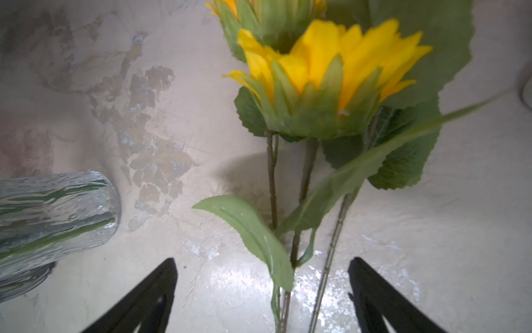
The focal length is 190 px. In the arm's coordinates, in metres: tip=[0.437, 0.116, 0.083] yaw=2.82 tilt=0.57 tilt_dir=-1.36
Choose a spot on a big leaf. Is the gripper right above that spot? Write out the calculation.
Big leaf: at (274, 258)
Going straight down, the gripper lands at: (275, 253)
Offset right in the picture ≈ -0.001 m
Offset up in the picture ≈ -0.003 m
Picture right, in the arm's axes = (cos(yaw), sin(yaw)) = (cos(2.82), sin(2.82)) = (-0.949, 0.316)
Picture up, in the arm's axes = (-sin(yaw), cos(yaw)) = (-0.316, -0.949)
Move = offset right × picture right + offset up × picture up = -0.001 × (-0.949, 0.316) + (-0.003) × (-0.316, -0.949) = (0.002, 0.003) m
New position = tip + move = (0.437, 0.116) + (0.002, 0.003) = (0.439, 0.119) m
Distance to move = √(0.002² + 0.003²) = 0.004 m
Lined up (within 0.02 m)? 0.004 < 0.02, so yes
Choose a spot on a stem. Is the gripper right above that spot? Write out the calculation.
Stem: at (309, 167)
Going straight down, the gripper lands at: (275, 253)
Offset right in the picture ≈ 0.018 m
Offset up in the picture ≈ 0.050 m
Picture right, in the arm's axes = (cos(yaw), sin(yaw)) = (cos(2.82), sin(2.82)) = (-0.949, 0.316)
Picture up, in the arm's axes = (-sin(yaw), cos(yaw)) = (-0.316, -0.949)
Move = offset right × picture right + offset up × picture up = 0.018 × (-0.949, 0.316) + 0.050 × (-0.316, -0.949) = (-0.033, -0.042) m
New position = tip + move = (0.437, 0.116) + (-0.033, -0.042) = (0.404, 0.074) m
Distance to move = √((-0.033)² + (-0.042)²) = 0.053 m
Lined up (within 0.02 m)? 0.053 ≥ 0.02, so no
